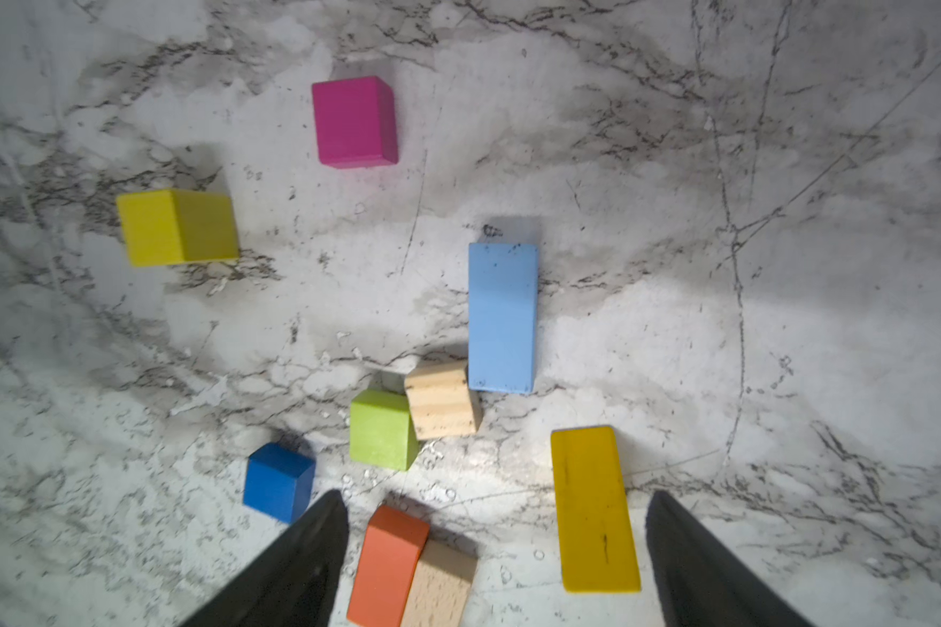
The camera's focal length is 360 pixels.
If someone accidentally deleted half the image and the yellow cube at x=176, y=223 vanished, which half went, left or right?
Left
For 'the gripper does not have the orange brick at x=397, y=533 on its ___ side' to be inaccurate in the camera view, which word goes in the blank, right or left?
Left
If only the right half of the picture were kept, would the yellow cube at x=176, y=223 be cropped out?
Yes
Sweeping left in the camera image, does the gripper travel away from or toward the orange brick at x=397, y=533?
Toward
